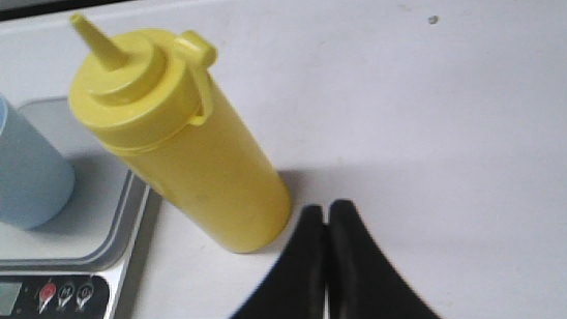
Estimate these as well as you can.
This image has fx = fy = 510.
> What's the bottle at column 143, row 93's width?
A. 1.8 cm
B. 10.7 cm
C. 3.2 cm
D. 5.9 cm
D. 5.9 cm
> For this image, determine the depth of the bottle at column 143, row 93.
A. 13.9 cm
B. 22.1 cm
B. 22.1 cm
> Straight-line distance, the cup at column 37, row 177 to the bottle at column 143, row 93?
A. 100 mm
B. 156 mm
B. 156 mm
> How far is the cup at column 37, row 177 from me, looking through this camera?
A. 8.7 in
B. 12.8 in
B. 12.8 in
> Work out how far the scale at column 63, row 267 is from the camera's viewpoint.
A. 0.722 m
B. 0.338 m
B. 0.338 m
